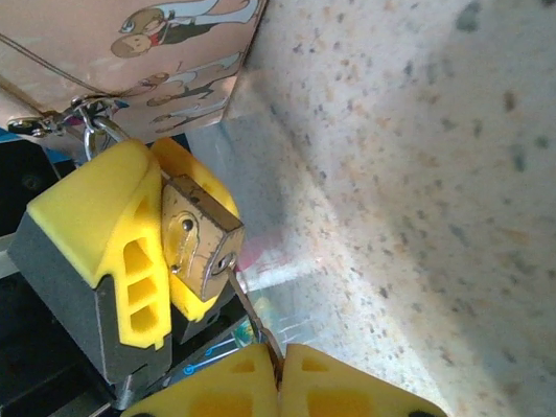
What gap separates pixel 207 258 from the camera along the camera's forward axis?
0.366 feet

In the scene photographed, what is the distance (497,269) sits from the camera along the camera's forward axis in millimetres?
61

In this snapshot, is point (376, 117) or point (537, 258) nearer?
point (537, 258)

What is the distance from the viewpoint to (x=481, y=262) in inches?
2.52

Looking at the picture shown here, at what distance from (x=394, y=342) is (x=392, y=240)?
35 millimetres

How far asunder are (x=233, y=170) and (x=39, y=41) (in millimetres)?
198

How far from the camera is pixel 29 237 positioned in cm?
12.2

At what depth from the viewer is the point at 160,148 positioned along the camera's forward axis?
0.406 ft

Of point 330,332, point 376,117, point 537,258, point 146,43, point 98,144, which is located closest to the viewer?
point 537,258

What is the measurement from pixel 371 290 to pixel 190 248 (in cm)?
5.1

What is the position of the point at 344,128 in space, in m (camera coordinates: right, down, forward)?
(0.015, -0.019, 0.095)

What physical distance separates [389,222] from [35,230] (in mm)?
100

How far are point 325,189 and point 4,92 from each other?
91 millimetres

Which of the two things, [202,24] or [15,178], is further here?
[15,178]

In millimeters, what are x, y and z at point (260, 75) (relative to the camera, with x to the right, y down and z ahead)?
(-6, -47, 146)

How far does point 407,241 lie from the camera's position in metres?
0.09

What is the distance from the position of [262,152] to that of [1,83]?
4.03 inches

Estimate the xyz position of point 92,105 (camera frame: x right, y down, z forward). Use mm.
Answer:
(-60, -34, 132)

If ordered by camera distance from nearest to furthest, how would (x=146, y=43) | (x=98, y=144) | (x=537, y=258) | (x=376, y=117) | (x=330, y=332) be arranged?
(x=537, y=258)
(x=376, y=117)
(x=146, y=43)
(x=98, y=144)
(x=330, y=332)

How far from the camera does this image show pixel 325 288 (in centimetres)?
15.8

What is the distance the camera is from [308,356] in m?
0.08

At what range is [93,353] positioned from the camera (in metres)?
0.12

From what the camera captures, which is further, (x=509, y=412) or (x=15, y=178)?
(x=15, y=178)
